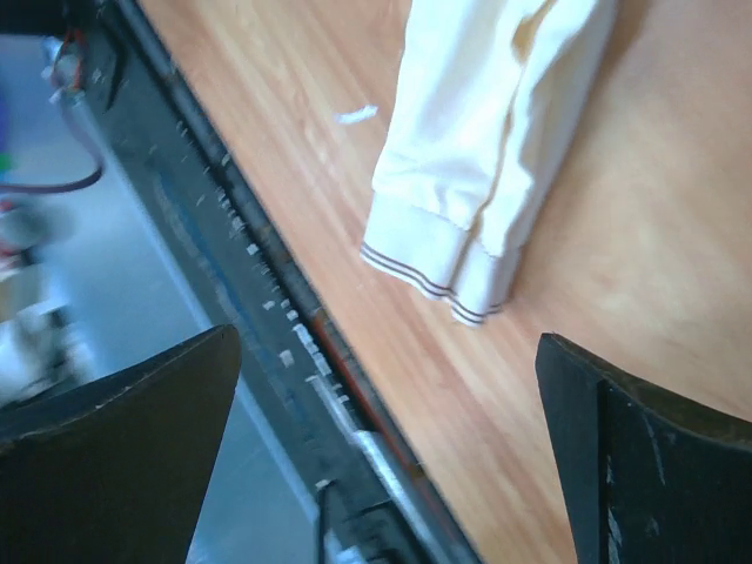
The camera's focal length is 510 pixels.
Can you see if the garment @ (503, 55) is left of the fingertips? no
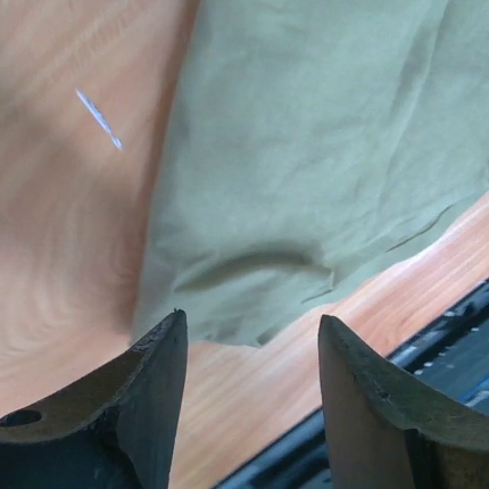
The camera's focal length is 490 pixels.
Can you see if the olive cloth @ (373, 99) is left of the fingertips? no
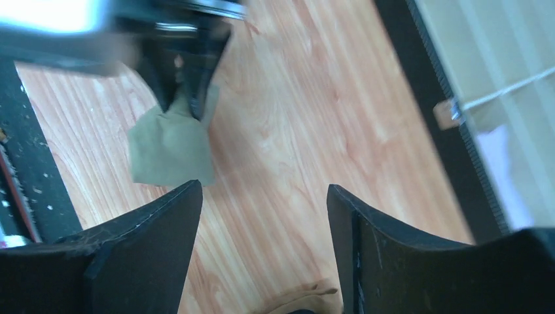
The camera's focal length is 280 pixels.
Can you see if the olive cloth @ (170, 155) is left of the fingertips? yes
